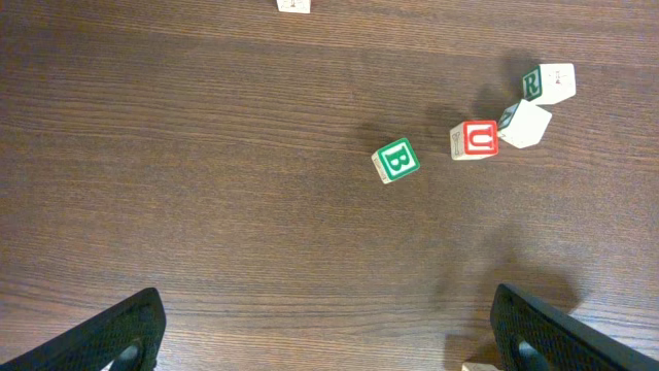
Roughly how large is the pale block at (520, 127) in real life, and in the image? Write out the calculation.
True size ≈ 3.8 cm
Edge pixels: (513, 144), (532, 104)
Size in pixels = sqrt((532 - 513)^2 + (144 - 104)^2) = 44 px
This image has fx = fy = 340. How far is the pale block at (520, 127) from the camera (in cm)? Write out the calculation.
Depth = focal length * true size / size in pixels = 340 * 3.8 / 44 = 29.4 cm
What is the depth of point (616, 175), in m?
0.326
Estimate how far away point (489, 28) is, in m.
0.335
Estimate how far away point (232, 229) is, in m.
0.315
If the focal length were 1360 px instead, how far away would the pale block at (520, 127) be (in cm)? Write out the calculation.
Depth = focal length * true size / size in pixels = 1360 * 3.8 / 44 = 117.5 cm
